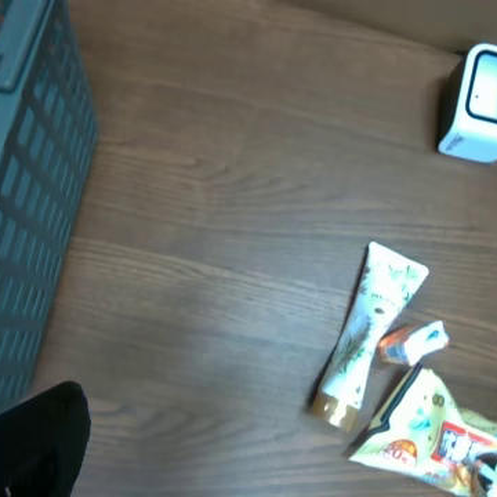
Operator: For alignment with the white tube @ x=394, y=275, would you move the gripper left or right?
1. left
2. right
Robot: 2
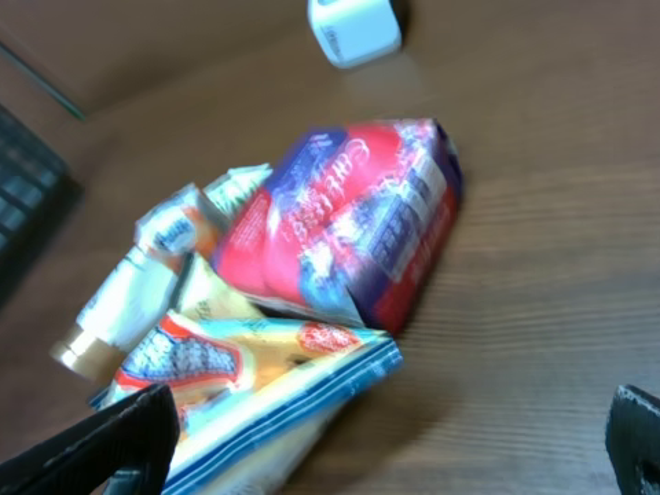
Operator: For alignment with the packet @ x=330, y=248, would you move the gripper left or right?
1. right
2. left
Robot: 2
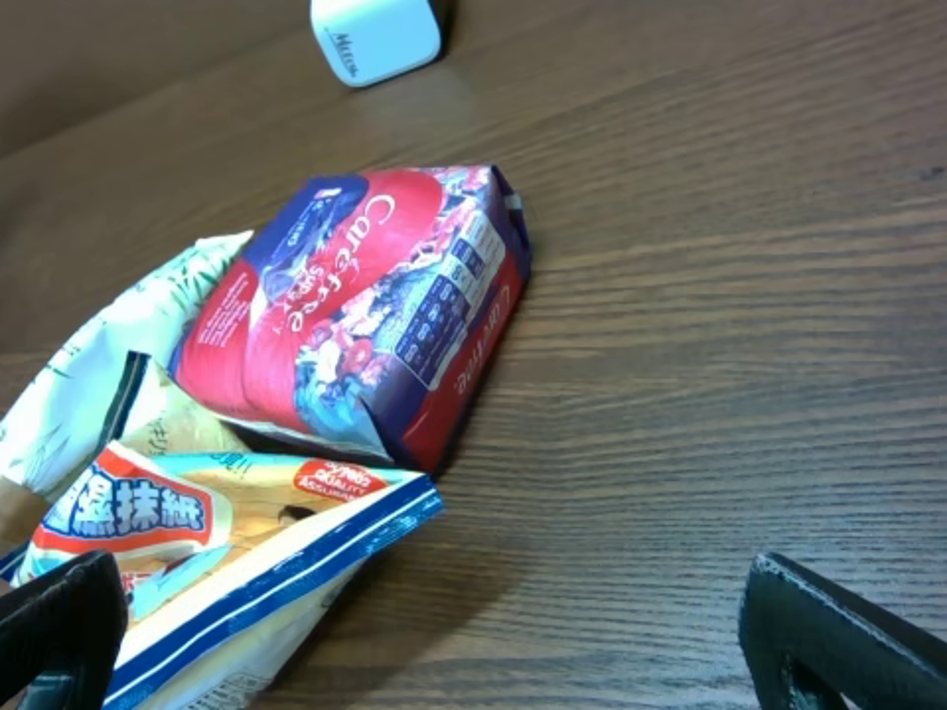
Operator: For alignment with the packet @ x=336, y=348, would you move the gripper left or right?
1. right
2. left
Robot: 2
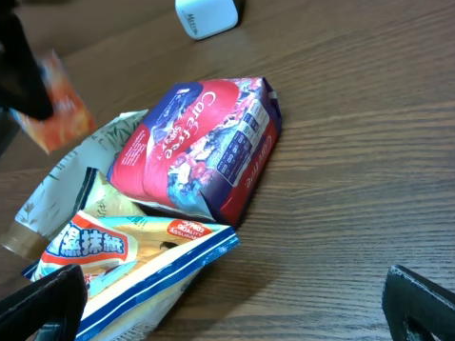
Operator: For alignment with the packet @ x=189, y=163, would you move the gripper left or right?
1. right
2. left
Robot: 2
